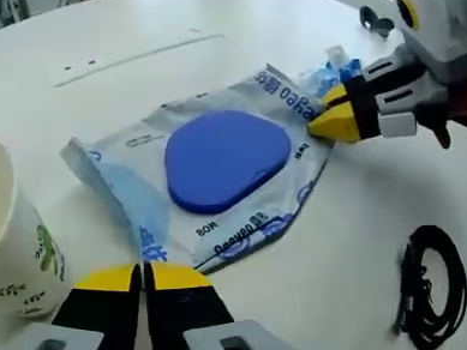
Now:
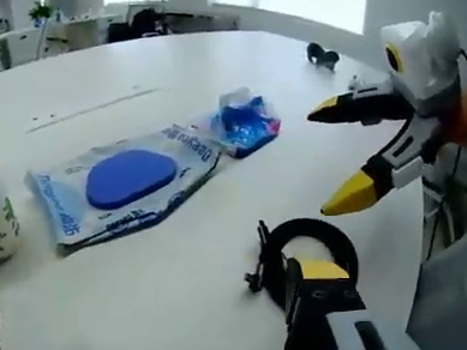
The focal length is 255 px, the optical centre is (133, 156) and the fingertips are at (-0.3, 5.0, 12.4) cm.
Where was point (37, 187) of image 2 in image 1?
[90, 165]
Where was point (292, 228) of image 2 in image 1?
[423, 240]
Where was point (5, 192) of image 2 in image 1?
[32, 206]
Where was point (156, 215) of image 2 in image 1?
[284, 221]
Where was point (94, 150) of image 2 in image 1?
[165, 108]
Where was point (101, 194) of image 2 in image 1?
[193, 190]
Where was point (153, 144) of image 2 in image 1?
[248, 102]
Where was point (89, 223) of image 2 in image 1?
[183, 243]
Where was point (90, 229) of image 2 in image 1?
[189, 254]
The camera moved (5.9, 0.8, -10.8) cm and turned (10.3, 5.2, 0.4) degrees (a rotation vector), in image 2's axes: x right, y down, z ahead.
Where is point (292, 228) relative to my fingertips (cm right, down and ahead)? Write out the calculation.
Same point in image 1: (423, 240)
Lens distortion: too large to triangulate
Estimated depth ~ 20.9 cm
Right of the camera ~ 15.7 cm
Down from the camera ~ 7.1 cm
Offset = (right, down, depth) - fingertips = (15.7, 7.1, 20.9) - (-0.3, 5.0, 12.4) = (16.0, 2.1, 8.5) cm
Between the fingers? no
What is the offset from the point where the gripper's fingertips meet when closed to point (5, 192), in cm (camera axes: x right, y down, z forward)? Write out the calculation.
Same point in image 1: (32, 206)
Lens distortion: large, but it has little effect on this depth
Corrected for the turn = (32, 206) rotated by (-10.3, -5.2, -0.4) degrees = (-2, 260)
Disparity in y = 260 - 192 = 68 px
Pixels from centre = 260 - 156 = 104 px
Depth = (focal length * move down - pixels from centre * move ahead) / disparity = (255 * 0.8 - 104 * (-10.8)) / 68 = (204 - (-1123.2)) / 68 = 1327.2 / 68 = 19.5 cm
Right of the camera ~ -10.9 cm
Down from the camera ~ 3.0 cm
Offset = (right, down, depth) - fingertips = (-10.9, 3.0, 19.5) - (-0.3, 5.0, 12.4) = (-10.6, -2.0, 7.1) cm
Between the fingers? no
